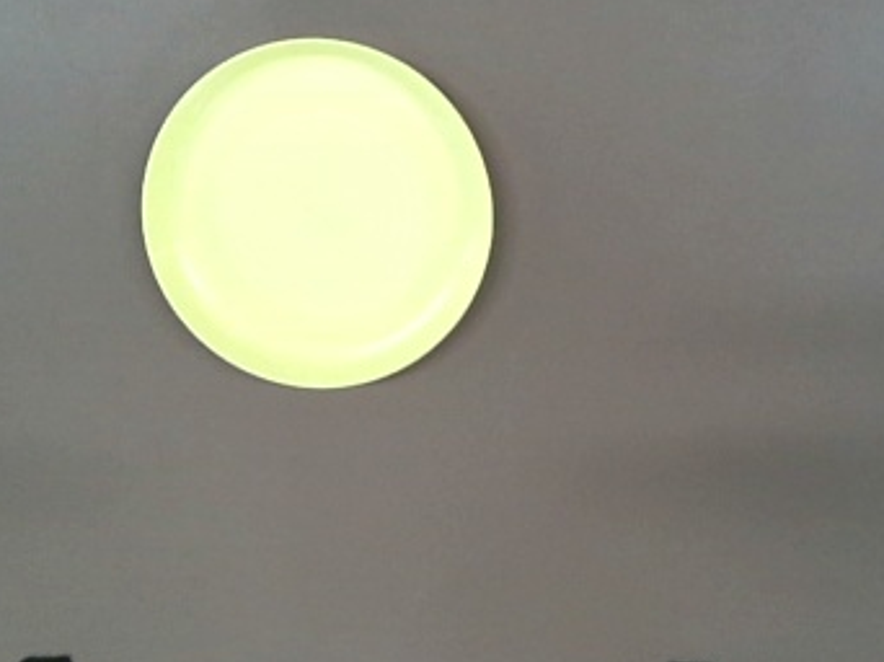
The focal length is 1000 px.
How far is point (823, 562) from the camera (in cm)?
57.5
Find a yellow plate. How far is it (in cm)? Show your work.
Position in the image: (319, 202)
Edge pixels: (143, 213), (492, 213)
Apparent size = 492 - 143 = 349 px
Actual size ≈ 18.4 cm
Depth = focal length · actual size / apparent size = 1000 · 18.4 / 349 = 52.7 cm
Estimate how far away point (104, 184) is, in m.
0.541
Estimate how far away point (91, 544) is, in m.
0.585
